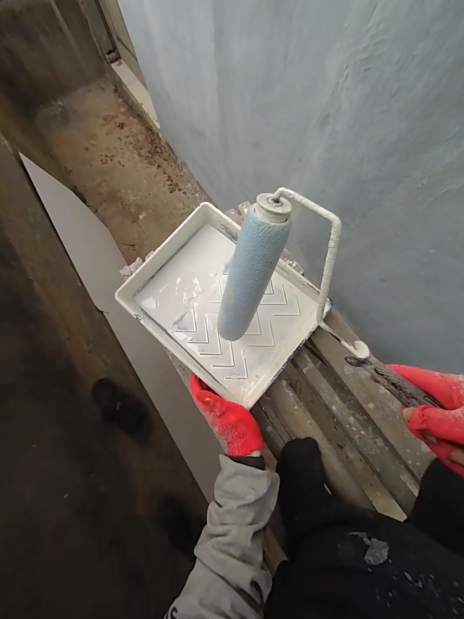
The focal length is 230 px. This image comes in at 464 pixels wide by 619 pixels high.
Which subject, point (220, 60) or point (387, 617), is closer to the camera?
point (387, 617)

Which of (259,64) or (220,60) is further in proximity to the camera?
(220,60)

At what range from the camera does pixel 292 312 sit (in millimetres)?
484

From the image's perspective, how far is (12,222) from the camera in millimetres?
1055

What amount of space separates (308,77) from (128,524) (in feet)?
4.187

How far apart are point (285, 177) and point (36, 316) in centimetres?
110.5

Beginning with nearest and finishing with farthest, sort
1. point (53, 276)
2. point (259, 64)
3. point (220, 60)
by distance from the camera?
point (259, 64) → point (220, 60) → point (53, 276)

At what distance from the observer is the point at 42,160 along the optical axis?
5.583 ft

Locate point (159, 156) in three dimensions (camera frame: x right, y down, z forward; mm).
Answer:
(-583, -1224, 1835)

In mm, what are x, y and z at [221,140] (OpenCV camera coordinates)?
(-48, -752, 1020)

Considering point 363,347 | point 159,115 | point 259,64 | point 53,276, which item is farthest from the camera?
point 159,115

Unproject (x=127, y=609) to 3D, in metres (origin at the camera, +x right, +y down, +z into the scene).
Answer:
(-0.253, 0.725, 0.553)

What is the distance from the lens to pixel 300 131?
61.9cm

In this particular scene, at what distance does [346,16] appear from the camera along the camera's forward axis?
39.2 cm

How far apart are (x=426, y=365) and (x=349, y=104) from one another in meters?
0.749

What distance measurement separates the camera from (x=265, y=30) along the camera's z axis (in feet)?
1.777

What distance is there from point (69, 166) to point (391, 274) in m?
2.342

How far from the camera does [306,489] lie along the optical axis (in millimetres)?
413

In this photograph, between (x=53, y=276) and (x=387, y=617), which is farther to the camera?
(x=53, y=276)

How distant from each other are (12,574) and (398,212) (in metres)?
1.033

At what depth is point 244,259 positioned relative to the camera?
0.266 metres

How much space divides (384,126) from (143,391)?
1.060m

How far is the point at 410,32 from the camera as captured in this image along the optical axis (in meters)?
0.336
